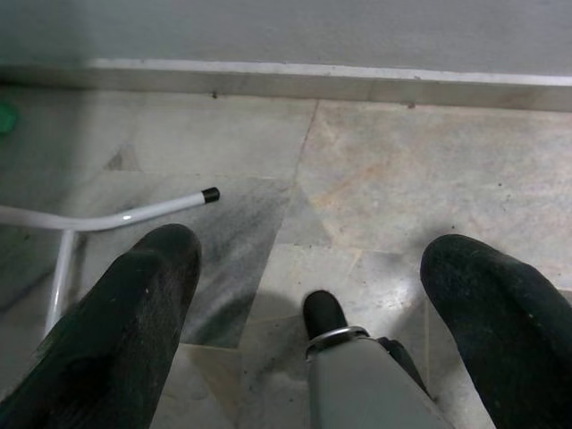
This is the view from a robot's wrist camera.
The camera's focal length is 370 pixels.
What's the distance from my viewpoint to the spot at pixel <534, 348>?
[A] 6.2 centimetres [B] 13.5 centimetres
[A]
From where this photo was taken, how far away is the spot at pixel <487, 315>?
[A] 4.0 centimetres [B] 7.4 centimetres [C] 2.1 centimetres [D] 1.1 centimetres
[B]
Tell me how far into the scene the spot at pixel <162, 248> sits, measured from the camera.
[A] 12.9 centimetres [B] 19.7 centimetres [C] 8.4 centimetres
[C]
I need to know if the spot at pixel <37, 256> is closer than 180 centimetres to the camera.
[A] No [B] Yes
[B]
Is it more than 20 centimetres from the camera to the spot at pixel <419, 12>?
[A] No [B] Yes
[B]
